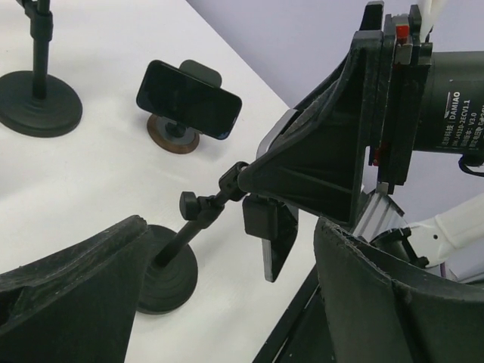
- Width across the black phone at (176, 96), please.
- 7.1 cm
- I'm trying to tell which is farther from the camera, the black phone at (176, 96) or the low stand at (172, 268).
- the black phone
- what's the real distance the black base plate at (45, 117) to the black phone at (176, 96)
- 17.9 cm
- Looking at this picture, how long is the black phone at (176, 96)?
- 14.9 cm
